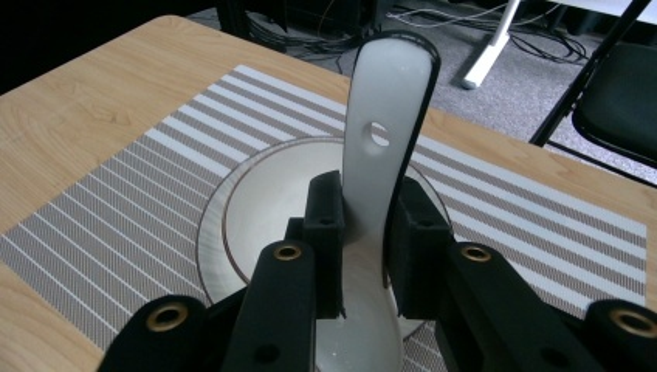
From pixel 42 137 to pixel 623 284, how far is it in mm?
531

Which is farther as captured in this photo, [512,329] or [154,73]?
[154,73]

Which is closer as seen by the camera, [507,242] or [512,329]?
[512,329]

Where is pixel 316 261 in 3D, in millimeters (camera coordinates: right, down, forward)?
(-3, 17, 77)

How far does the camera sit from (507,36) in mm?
1638

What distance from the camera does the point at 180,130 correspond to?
345 mm

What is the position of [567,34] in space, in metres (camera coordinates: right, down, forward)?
(1.221, -0.767, 1.700)

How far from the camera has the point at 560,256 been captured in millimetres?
263

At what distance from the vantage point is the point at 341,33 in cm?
155.5

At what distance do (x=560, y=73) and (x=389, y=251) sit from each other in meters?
1.81

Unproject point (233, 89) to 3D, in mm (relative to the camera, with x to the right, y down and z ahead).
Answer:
(-109, -111, 389)

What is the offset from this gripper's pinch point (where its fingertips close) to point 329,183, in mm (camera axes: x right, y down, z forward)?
(-8, -7, -14)

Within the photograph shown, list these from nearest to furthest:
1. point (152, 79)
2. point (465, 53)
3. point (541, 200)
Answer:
point (541, 200), point (152, 79), point (465, 53)

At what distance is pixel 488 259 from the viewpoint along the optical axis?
0.07m

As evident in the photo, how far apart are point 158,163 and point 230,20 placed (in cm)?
116.6

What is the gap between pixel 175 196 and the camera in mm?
294

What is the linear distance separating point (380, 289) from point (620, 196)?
0.33 metres

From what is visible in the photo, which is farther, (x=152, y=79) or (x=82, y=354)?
(x=152, y=79)

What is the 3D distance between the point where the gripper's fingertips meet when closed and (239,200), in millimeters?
119

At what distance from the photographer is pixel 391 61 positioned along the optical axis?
0.07 m

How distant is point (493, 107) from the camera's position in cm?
134.7

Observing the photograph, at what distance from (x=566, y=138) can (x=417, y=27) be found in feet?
3.04

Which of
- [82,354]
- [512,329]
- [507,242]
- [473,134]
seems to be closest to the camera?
[512,329]

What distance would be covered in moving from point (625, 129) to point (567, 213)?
0.48m

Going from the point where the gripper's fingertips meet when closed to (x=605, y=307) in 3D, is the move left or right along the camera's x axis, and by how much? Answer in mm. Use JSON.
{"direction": "right", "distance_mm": 40}

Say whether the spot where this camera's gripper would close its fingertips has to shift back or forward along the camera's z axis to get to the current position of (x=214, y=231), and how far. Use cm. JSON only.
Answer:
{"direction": "forward", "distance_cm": 13.1}

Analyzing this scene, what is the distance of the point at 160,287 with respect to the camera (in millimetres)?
244
